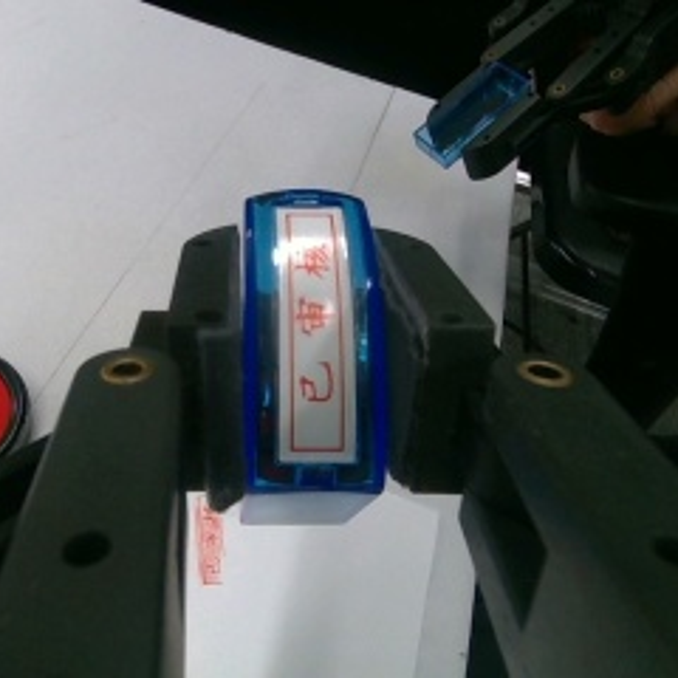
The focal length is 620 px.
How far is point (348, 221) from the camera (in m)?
0.088
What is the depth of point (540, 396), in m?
0.073
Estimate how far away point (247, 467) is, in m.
0.087
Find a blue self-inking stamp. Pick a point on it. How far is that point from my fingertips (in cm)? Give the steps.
Where the fingertips would meet: at (286, 312), depth ≈ 10.8 cm
Blue self-inking stamp: at (314, 408), depth ≈ 8.4 cm
Forward = object depth − fingertip depth = 8.4 − 10.8 = -2.4 cm
Right of the fingertips ≈ 0.3 cm
Down from the fingertips ≈ 1.4 cm
Straight-line distance = √(forward² + right² + down²) = √((-2.4)² + 0.3² + 1.4²) = 2.8 cm
